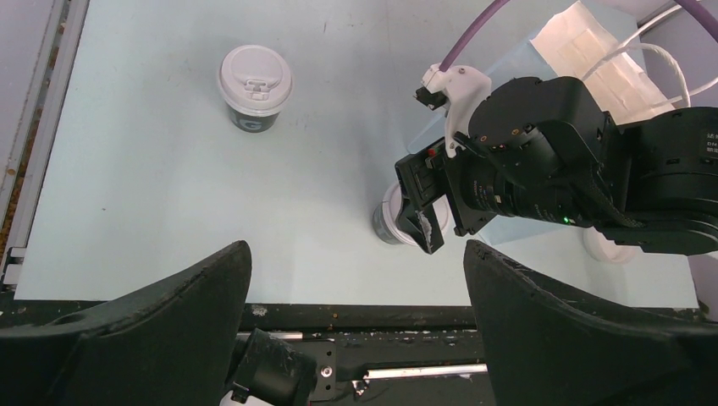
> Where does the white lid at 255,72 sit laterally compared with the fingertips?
Left by 12.0 cm.
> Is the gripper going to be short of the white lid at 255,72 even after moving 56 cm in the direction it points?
No.
